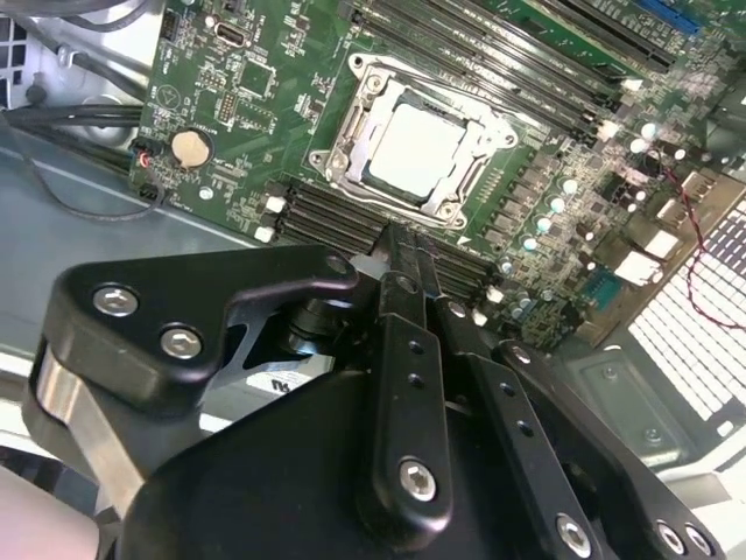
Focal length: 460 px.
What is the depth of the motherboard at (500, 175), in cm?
26.1
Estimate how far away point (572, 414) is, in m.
0.101
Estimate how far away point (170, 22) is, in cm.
22.5
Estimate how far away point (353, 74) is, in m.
0.242
